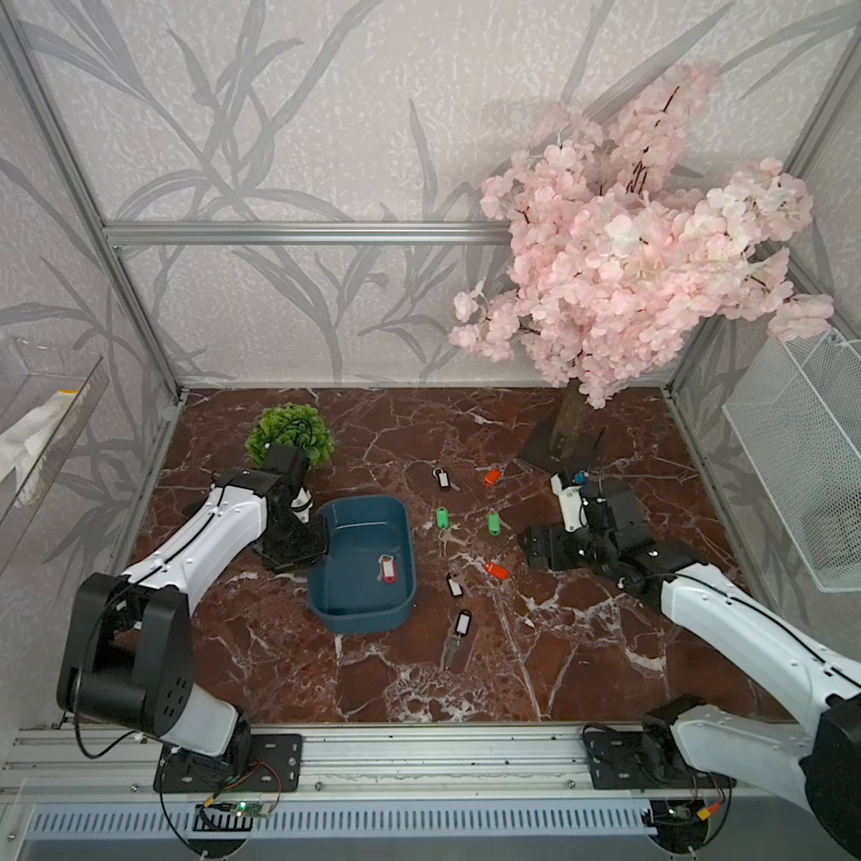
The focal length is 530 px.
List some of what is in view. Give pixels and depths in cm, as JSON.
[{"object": "brown tree trunk", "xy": [562, 443], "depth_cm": 105.4}]
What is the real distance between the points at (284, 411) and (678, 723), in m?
0.770
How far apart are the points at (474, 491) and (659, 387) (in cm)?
55.3
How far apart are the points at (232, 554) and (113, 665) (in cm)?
15.3
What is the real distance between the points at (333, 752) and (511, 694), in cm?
27.7
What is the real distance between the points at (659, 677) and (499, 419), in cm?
57.2
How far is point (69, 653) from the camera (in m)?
0.447
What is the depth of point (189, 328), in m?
1.151
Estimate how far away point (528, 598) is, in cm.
90.9
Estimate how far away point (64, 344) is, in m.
0.897
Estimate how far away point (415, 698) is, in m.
0.809
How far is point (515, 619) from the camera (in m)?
0.886
